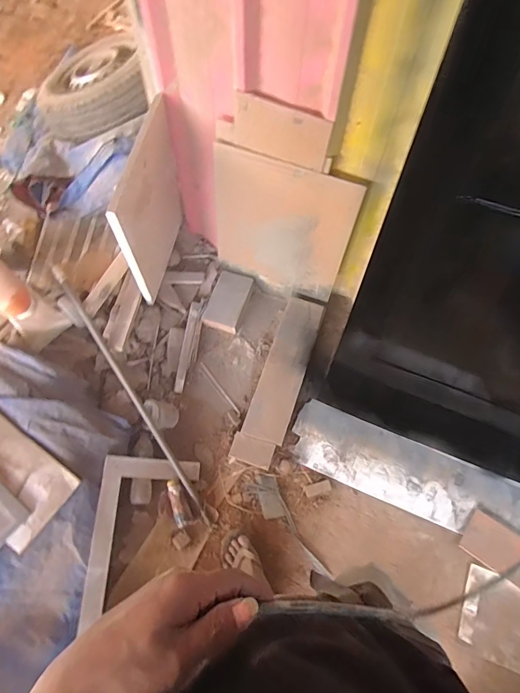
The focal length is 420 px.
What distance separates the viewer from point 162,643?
0.28 metres

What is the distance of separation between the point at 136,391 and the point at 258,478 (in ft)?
1.70

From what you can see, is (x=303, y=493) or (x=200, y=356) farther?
(x=200, y=356)

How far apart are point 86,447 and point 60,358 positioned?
393 millimetres

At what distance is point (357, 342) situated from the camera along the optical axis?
4.876 ft

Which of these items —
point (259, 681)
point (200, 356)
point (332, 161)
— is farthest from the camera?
point (200, 356)

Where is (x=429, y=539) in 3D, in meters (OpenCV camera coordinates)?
(0.518, 0.589, 1.268)

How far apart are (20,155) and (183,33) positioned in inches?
46.34

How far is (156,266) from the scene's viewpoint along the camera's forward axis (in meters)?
1.53

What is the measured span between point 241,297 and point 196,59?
2.545 ft

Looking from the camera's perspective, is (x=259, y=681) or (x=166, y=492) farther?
(x=166, y=492)

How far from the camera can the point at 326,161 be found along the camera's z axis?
1.14 meters

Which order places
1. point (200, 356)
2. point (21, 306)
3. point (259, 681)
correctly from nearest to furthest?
point (259, 681)
point (21, 306)
point (200, 356)

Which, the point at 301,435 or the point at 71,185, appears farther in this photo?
the point at 71,185

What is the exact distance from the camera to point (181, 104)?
1245 millimetres

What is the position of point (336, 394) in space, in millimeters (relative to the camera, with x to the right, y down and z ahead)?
(273, 172, 1488)

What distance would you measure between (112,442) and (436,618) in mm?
1110

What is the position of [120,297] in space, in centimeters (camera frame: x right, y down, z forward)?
(-51.3, -17.9, 153.1)

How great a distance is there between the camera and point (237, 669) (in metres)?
0.34

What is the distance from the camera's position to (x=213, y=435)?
142.6 centimetres

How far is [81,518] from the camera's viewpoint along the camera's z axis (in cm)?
122.9

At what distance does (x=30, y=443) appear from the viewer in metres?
1.24

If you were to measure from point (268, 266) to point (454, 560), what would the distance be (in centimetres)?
113.7
